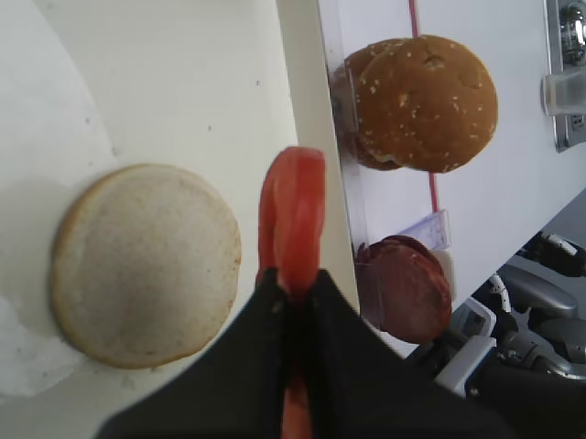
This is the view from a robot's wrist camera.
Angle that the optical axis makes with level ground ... 42°
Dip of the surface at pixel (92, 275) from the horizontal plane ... 2°
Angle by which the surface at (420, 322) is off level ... 88°
